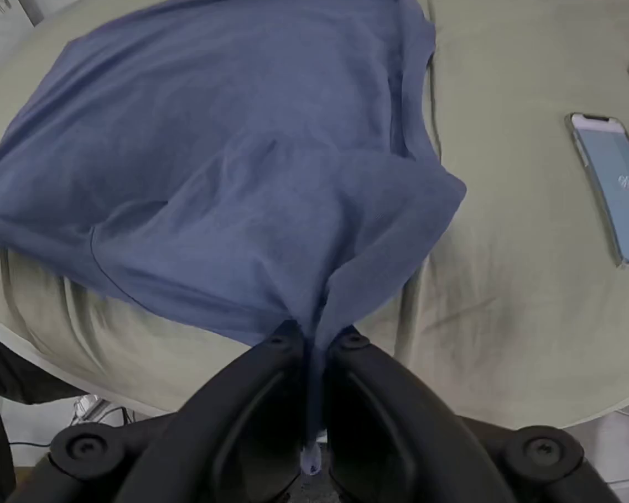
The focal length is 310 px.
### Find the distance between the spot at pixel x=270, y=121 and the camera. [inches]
approximately 9.0 inches

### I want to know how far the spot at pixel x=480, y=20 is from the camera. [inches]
approximately 10.3 inches

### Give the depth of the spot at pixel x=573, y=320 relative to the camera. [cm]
approximately 15.0 centimeters

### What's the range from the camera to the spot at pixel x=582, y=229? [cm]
approximately 16.8 centimeters

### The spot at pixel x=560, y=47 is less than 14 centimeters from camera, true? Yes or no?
no

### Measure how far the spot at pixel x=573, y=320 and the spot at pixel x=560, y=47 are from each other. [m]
approximately 0.308 meters

